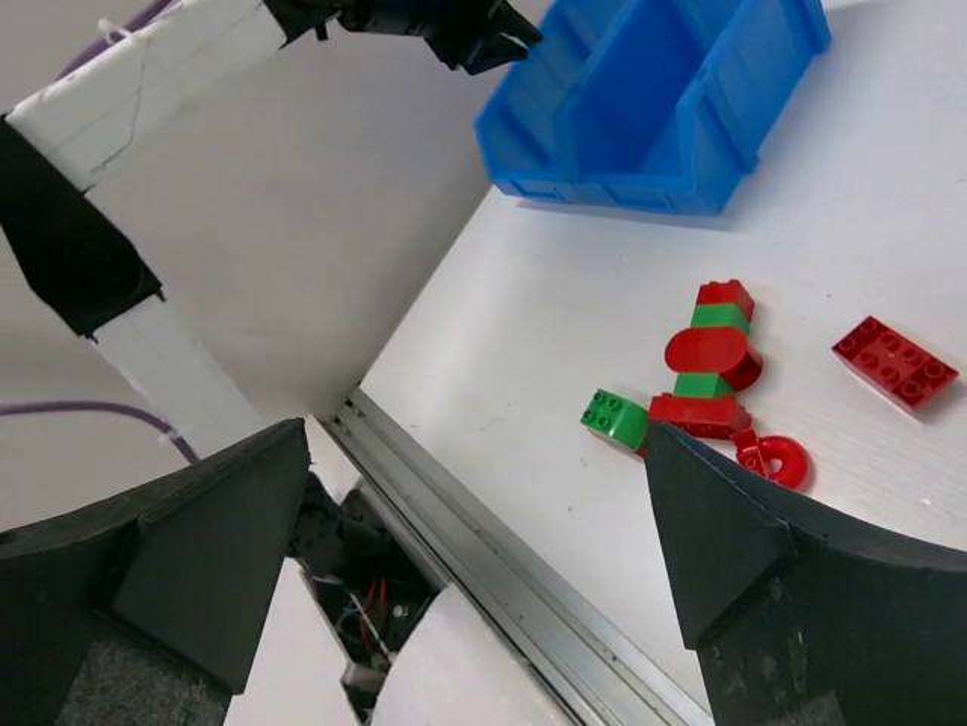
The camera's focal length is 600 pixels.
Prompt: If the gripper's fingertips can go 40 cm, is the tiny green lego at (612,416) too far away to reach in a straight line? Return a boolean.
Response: false

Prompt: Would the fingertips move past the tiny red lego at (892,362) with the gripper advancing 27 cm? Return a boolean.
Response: true

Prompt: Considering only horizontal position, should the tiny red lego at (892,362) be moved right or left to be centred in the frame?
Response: left

